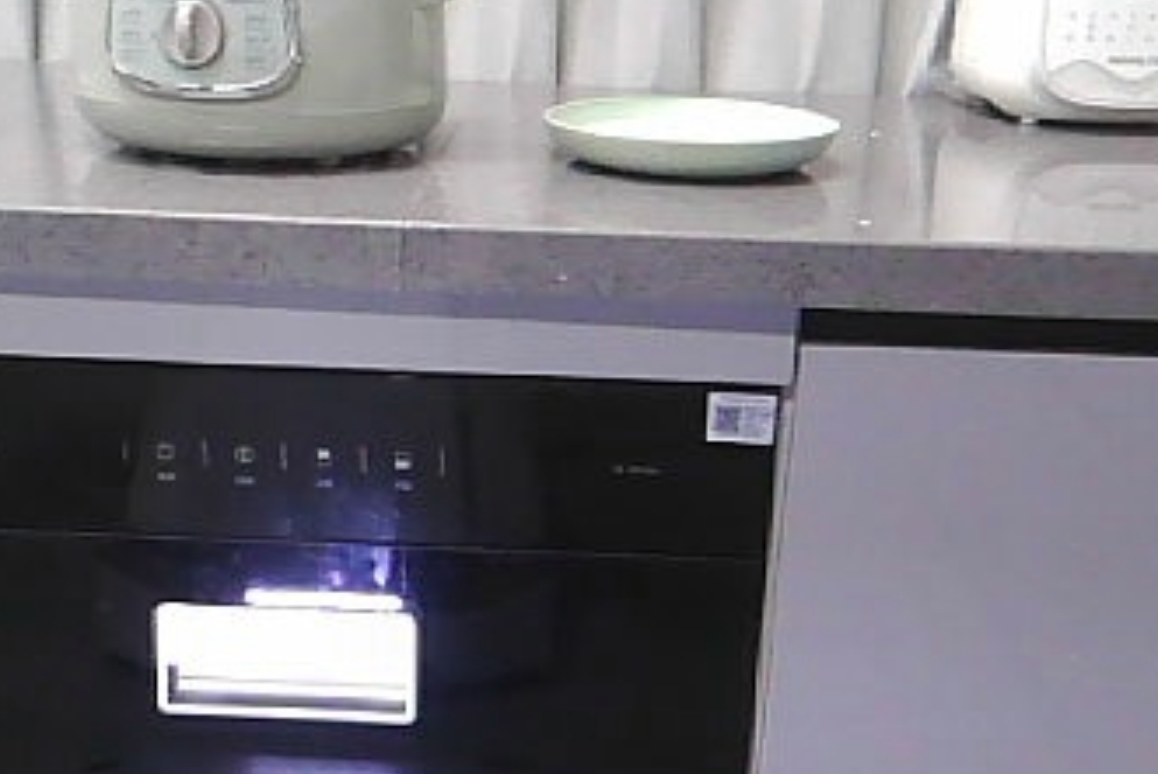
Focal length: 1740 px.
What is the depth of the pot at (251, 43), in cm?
109.1
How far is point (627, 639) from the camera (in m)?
1.11
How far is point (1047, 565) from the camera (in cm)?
106.5
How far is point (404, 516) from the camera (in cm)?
107.5
